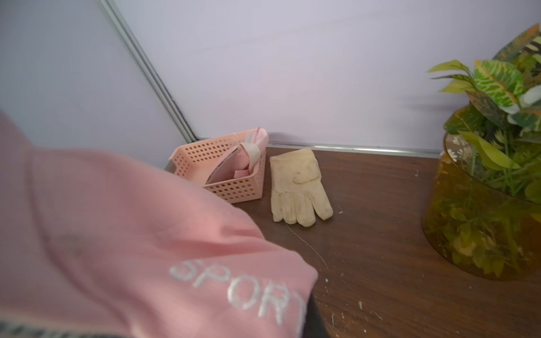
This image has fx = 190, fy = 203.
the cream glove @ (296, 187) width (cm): 13.0
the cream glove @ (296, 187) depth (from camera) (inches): 18.9
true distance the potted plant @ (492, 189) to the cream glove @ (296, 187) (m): 0.334
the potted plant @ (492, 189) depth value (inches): 8.3
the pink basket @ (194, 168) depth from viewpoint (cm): 65.7
